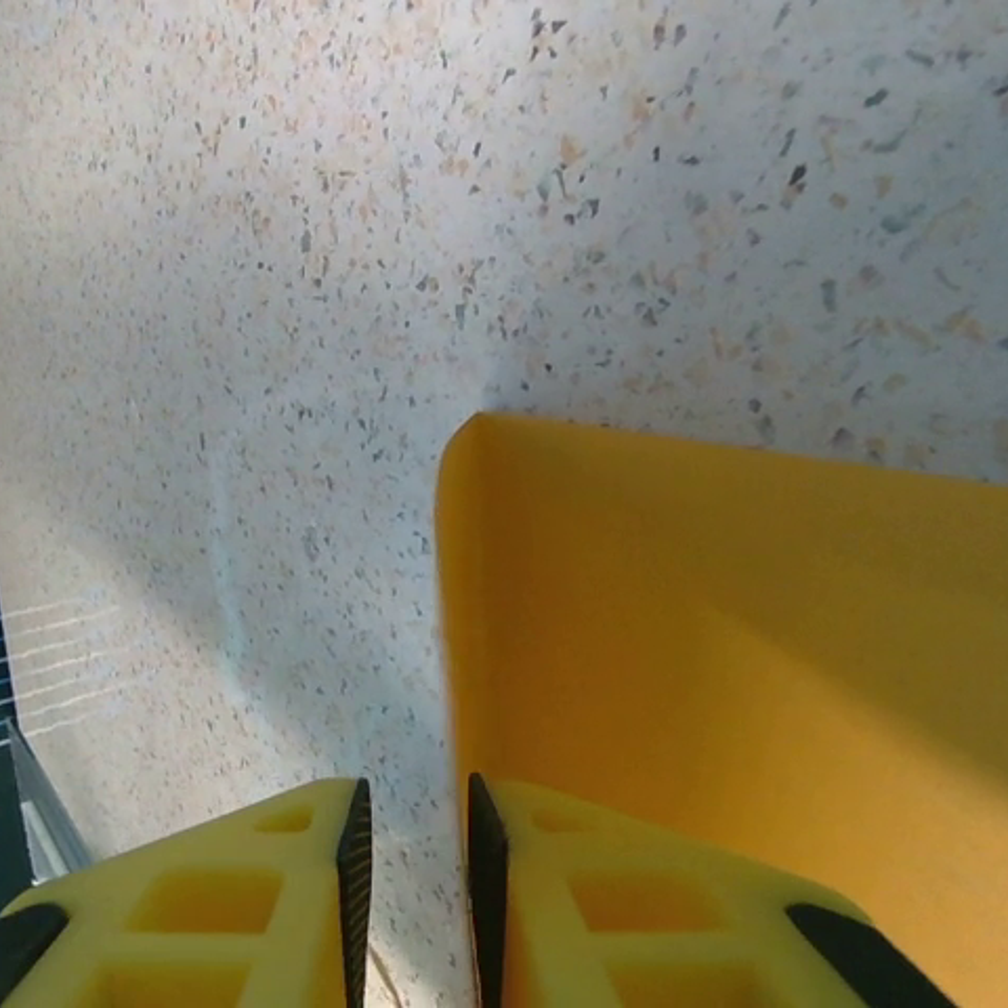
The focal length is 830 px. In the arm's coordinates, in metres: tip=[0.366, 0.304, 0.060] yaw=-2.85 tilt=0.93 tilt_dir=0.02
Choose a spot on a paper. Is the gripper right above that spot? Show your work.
Paper: at (742, 696)
Where the gripper would land: (678, 695)
Error right in the picture ≈ 0.010 m
Error up in the picture ≈ 0.004 m
Picture right, in the arm's axes = (cos(yaw), sin(yaw)) = (cos(-2.85), sin(-2.85)) = (-0.958, -0.287)
Picture up, in the arm's axes = (-sin(yaw), cos(yaw)) = (0.287, -0.958)
Move = error right × picture right + error up × picture up = 0.010 × (-0.958, -0.287) + 0.004 × (0.287, -0.958) = (-0.008, -0.007) m
Goal = tip + move = (0.366, 0.304) + (-0.008, -0.007) = (0.358, 0.297) m
Length of the move = √((-0.008)² + (-0.007)²) = 0.011 m
Lined up (within 0.02 m)? 0.011 < 0.02, so yes
